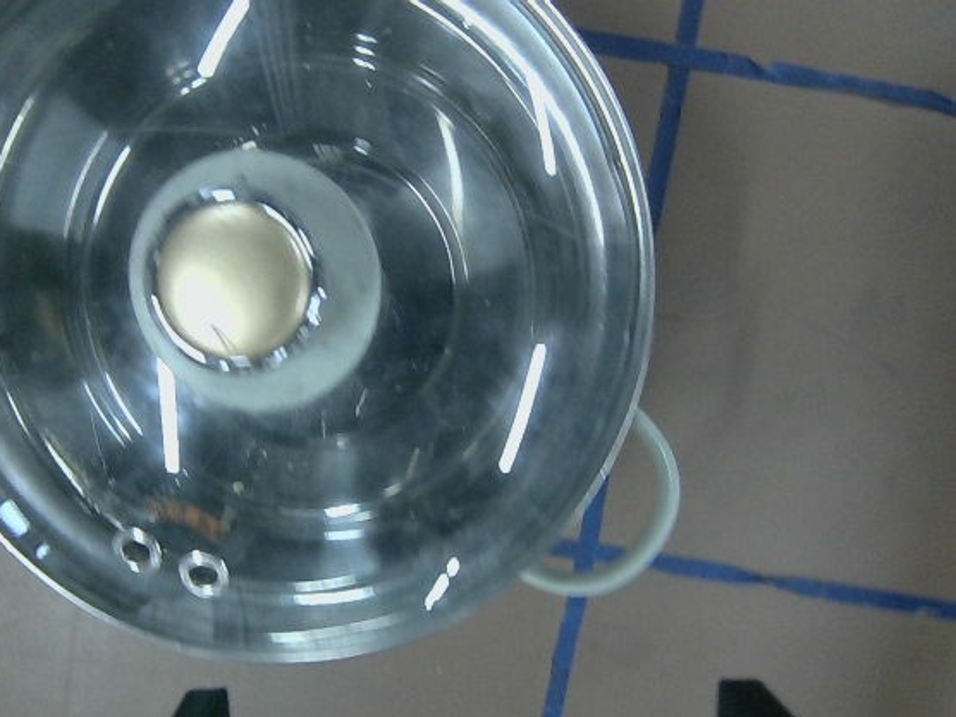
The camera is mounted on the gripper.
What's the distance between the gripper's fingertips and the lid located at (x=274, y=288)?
About 105 millimeters straight-line.

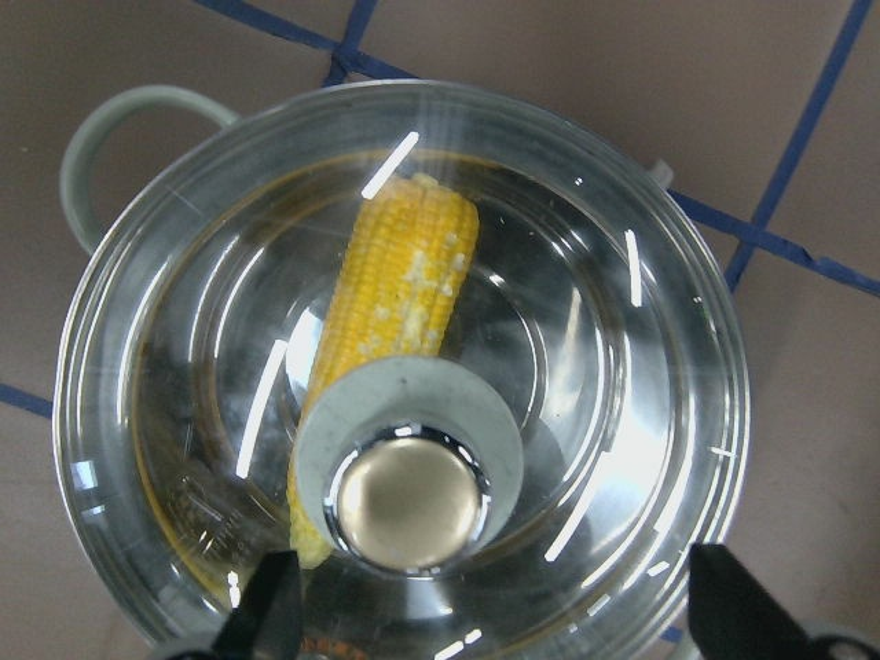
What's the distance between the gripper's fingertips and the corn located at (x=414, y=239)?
About 142 millimeters straight-line.

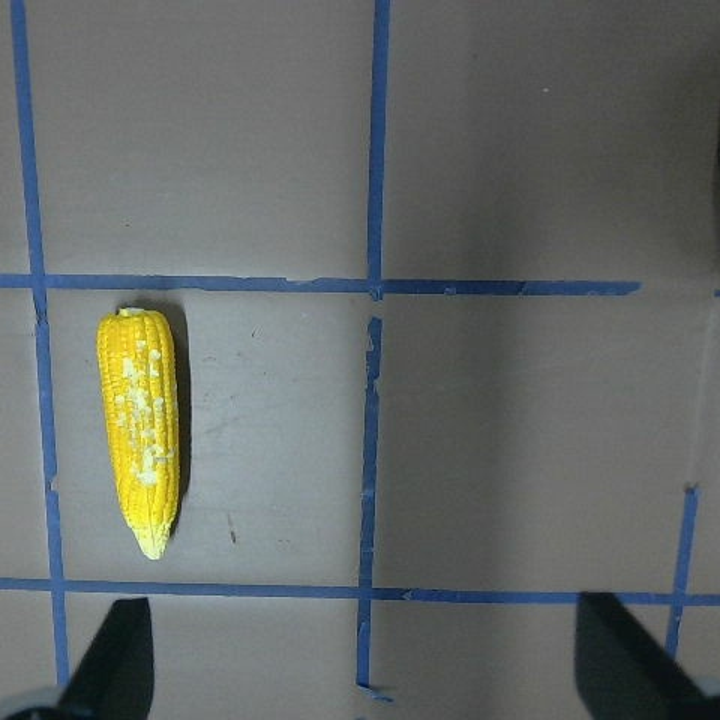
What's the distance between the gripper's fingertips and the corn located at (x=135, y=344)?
About 324 millimeters straight-line.

